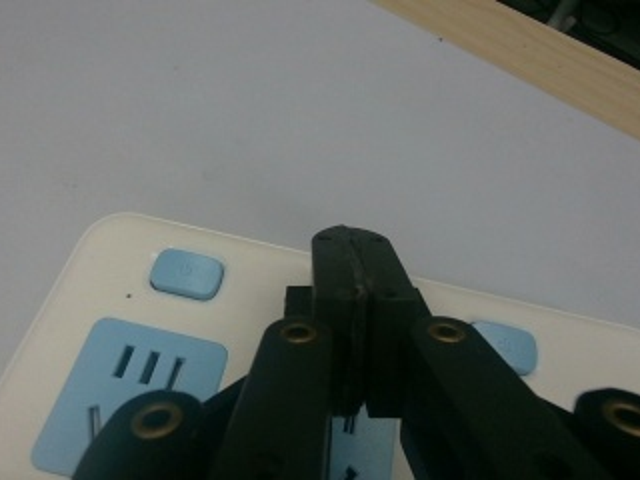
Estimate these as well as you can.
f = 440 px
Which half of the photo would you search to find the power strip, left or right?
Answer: Left.
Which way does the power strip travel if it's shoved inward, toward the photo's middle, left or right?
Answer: Right.
